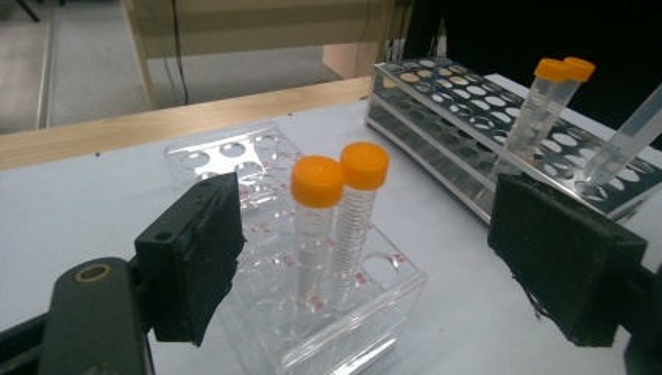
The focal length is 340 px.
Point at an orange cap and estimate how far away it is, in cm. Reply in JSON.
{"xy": [317, 174], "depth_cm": 13.0}
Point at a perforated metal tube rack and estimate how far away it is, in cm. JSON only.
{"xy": [442, 111], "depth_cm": 29.3}
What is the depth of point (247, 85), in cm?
204.4
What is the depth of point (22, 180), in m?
0.28
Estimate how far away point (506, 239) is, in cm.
9.1
